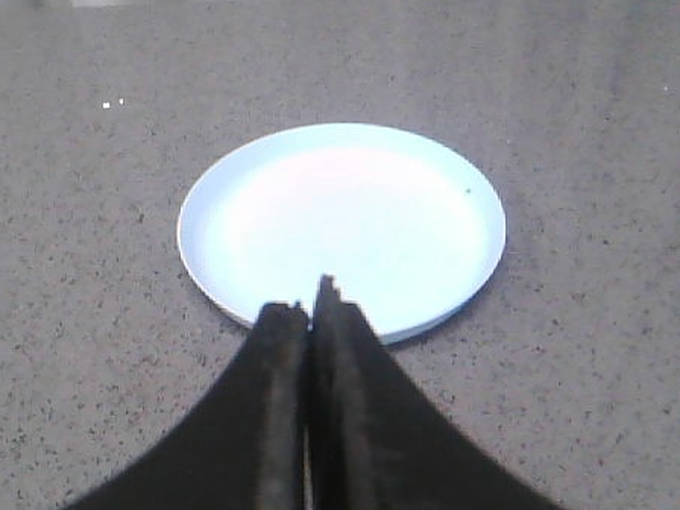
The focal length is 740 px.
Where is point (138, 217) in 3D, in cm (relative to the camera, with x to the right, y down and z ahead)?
(-12.5, -2.3, 45.9)

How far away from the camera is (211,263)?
0.419 meters

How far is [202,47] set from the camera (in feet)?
2.041

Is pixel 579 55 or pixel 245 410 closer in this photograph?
pixel 245 410

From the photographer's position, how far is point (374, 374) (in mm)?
97

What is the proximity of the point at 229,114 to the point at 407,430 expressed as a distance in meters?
0.485

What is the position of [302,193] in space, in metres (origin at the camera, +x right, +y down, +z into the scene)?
(-0.024, -0.039, 0.471)

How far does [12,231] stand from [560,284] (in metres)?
0.323

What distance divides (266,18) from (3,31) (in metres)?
0.239

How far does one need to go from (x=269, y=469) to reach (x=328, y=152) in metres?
0.429

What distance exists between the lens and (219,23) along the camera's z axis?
2.151 feet

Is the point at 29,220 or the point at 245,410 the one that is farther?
the point at 29,220

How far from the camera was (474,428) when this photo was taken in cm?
34.7

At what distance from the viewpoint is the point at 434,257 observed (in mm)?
427

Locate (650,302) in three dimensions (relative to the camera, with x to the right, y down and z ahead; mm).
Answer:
(160, 24, 398)

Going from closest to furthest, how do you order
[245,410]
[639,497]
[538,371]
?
[245,410] → [639,497] → [538,371]

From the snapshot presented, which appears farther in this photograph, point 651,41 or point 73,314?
point 651,41

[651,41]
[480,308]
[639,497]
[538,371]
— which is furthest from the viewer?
[651,41]

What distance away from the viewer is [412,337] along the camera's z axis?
1.271 feet

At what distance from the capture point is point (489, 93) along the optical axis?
1.828ft

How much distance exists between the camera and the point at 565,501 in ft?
1.057

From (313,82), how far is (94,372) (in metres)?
0.297

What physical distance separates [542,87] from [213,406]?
1.716 feet
